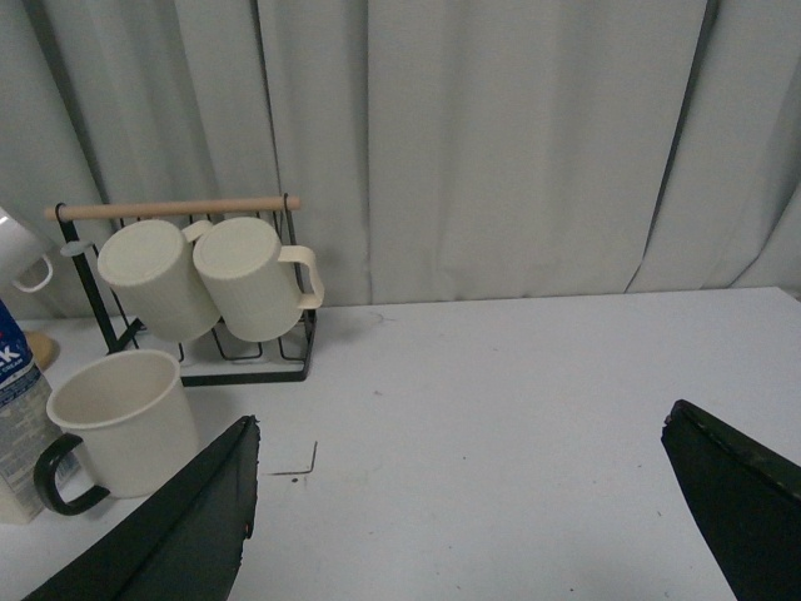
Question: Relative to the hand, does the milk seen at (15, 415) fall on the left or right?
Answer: Left for the milk seen at (15, 415).

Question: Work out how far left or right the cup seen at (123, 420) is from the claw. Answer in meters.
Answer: About 0.205 m to the left.

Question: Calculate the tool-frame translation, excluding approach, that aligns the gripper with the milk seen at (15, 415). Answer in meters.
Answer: Go 0.282 m to the left and 0.172 m down.

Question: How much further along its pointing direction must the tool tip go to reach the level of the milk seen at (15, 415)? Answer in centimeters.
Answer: About 18.8 cm, forward only.

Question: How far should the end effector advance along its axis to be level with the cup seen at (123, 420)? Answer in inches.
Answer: 7.3 in more.

